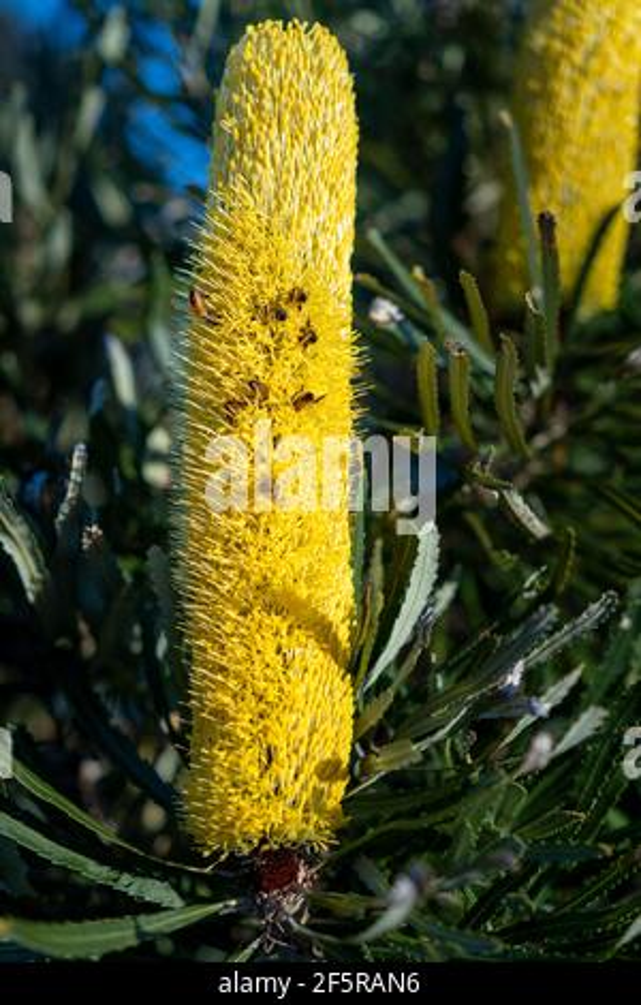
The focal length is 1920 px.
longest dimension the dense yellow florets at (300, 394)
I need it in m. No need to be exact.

0.23

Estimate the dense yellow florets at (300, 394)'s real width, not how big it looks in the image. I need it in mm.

48

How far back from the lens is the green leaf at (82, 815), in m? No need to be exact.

0.58

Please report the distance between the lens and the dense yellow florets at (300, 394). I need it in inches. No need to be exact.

21

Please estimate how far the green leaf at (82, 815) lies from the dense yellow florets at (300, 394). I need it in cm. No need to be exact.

15

